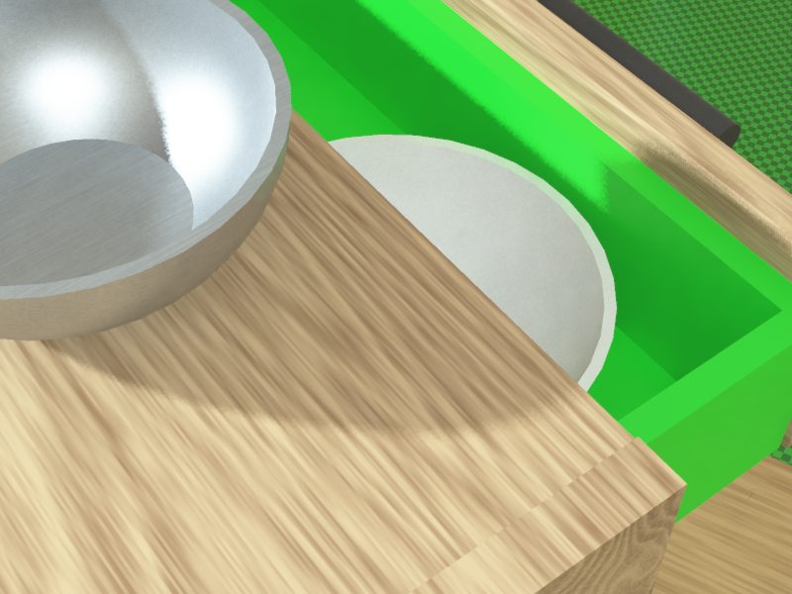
[request] What's farther from the viewpoint: point 615,412 or point 498,372?
[reply] point 615,412
[request] So how far away from us is point 522,417 in this picture in centimeters?
[reply] 25.1
[request] Which is nearer to us in this shot, point 404,211 or point 787,324?
[reply] point 787,324
